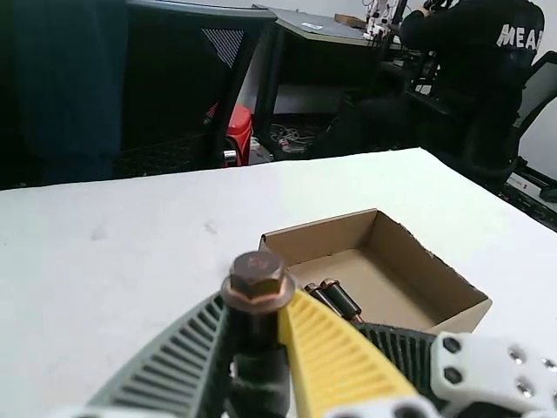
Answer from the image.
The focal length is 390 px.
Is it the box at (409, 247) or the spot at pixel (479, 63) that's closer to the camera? box at (409, 247)
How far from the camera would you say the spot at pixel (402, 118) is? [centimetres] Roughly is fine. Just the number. 162
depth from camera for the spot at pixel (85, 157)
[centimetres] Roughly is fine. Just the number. 47
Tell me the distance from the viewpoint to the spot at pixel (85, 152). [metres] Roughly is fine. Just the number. 0.46
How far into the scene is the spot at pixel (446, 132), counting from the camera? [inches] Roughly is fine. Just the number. 59
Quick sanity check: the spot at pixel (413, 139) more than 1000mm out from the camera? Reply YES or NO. YES.
